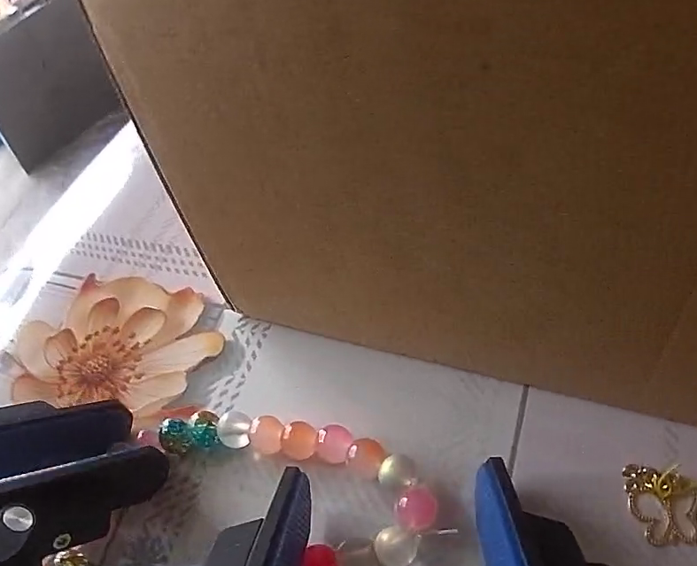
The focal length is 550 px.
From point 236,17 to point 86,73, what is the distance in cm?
153.9

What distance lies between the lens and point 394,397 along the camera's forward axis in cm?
14.6

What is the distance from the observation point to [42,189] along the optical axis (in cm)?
126.0

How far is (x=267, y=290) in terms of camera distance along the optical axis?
155 mm

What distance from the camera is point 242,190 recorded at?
0.406 ft

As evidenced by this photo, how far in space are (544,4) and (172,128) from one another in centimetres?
8.4

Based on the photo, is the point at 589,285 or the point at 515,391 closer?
the point at 589,285

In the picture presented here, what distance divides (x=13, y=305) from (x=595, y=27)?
234 millimetres

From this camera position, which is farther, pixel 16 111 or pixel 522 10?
pixel 16 111

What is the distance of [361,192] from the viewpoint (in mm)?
108

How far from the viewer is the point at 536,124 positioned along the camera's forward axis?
0.259 ft

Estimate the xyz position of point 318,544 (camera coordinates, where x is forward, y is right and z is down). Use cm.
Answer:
(12.2, -0.8, 6.3)

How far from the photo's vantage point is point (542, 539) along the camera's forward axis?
83mm

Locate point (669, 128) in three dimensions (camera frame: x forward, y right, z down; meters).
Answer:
(0.069, 0.047, -0.024)

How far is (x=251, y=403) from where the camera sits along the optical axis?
153 mm

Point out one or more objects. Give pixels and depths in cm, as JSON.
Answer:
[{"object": "gold butterfly charm", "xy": [666, 503], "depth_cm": 10.9}]

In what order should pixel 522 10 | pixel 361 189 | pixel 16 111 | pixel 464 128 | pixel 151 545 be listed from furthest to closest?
pixel 16 111 → pixel 151 545 → pixel 361 189 → pixel 464 128 → pixel 522 10

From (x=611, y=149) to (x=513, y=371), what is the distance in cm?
7.5
